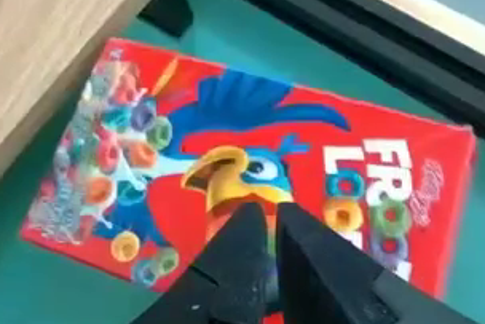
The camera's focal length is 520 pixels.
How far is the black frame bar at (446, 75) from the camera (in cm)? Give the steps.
True span ≈ 2.3 cm
Opposite edges: (431, 104), (464, 45)
Span in pixels = √((464 − 431)² + (104 − 45)²) = 68 px
Distance from the camera = focal length × true span / span in pixels = 520 × 2.3 / 68 = 17.6 cm
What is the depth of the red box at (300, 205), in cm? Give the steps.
True span ≈ 12.0 cm
Opposite edges: (60, 144), (451, 244)
Span in pixels = √((451 − 60)² + (244 − 144)²) = 404 px
Distance from the camera = focal length × true span / span in pixels = 520 × 12.0 / 404 = 15.4 cm
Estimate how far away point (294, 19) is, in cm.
20.7
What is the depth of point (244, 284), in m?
0.070
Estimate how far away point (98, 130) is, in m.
0.164
